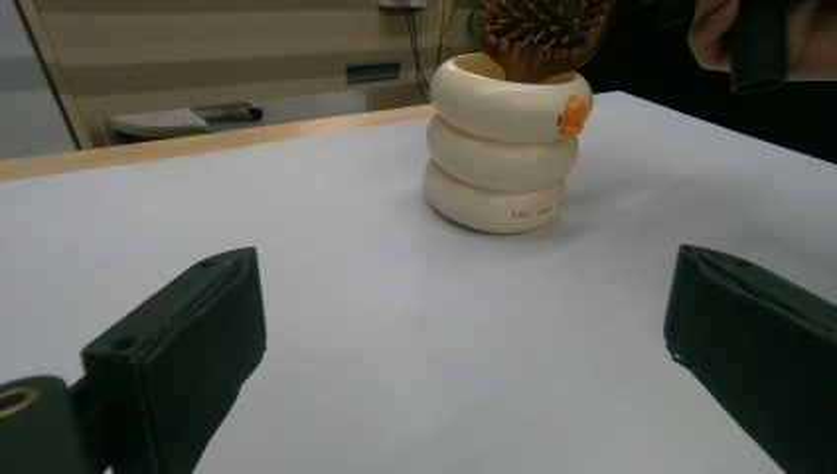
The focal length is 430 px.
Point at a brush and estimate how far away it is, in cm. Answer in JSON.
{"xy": [537, 34], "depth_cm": 26.4}
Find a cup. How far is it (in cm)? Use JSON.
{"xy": [504, 149], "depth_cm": 25.6}
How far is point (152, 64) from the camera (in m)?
1.167
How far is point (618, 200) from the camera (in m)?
0.345
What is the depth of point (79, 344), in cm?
19.4
